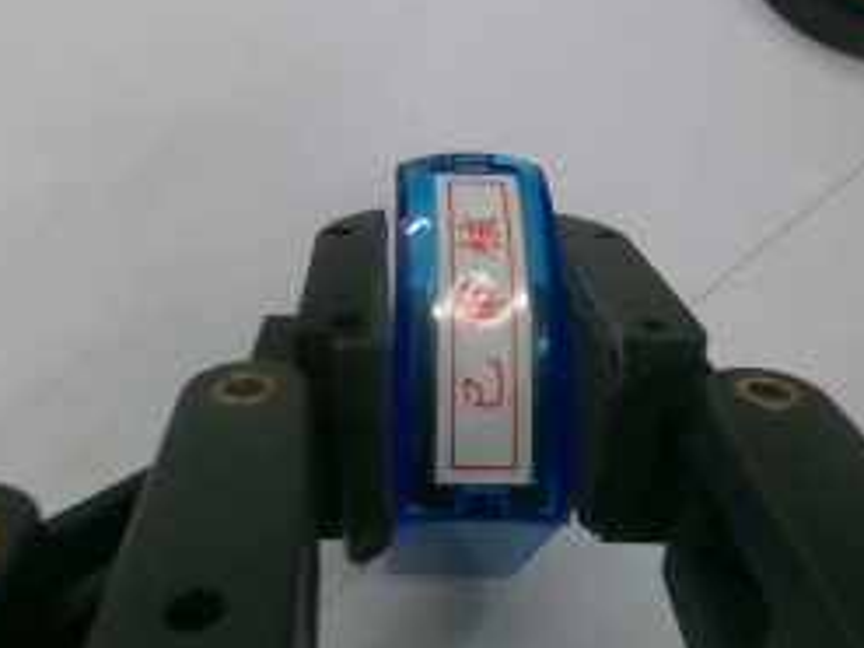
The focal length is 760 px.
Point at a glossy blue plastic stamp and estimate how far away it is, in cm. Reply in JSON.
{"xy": [480, 380], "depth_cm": 9.6}
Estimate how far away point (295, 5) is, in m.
0.184
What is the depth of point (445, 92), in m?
0.176
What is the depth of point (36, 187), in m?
0.162
